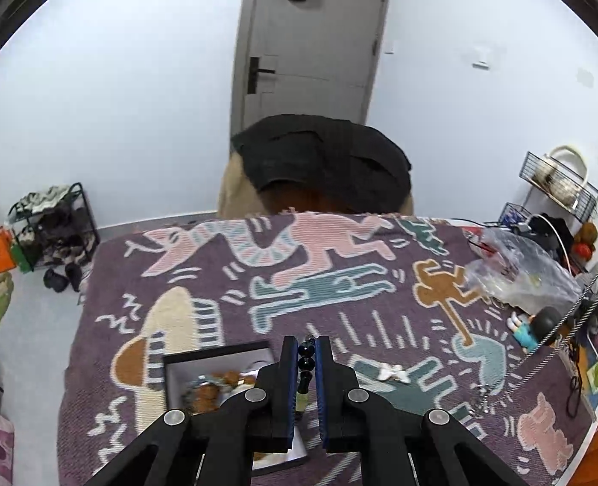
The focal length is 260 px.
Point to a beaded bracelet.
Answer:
(304, 365)

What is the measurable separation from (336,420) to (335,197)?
631 millimetres

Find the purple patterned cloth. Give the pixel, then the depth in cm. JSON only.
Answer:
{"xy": [345, 277], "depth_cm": 39.9}

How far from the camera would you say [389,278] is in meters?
0.409

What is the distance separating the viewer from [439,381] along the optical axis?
26.1cm

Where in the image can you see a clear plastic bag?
(515, 273)

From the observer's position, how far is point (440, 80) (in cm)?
97.3

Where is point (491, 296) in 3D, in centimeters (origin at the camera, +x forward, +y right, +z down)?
(39.9, 36.9, 9.1)

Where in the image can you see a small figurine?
(533, 324)

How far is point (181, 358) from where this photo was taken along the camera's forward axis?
0.675 ft

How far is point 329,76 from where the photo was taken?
1.421m

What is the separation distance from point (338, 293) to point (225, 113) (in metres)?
1.424

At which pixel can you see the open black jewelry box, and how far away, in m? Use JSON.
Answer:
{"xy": [216, 354], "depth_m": 0.218}

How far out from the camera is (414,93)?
1.176 metres

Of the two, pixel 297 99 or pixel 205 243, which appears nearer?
pixel 205 243

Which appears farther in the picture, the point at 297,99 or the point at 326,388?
the point at 297,99

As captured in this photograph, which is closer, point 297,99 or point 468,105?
point 468,105

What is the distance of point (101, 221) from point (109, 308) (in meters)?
1.651

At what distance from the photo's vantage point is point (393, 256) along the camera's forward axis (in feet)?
1.518

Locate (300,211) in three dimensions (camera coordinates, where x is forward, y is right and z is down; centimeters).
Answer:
(67.5, 0.4, -8.1)

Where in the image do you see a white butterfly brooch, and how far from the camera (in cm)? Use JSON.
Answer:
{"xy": [393, 372], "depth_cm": 26.8}

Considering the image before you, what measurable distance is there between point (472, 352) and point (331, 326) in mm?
219

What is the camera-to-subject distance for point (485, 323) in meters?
0.346
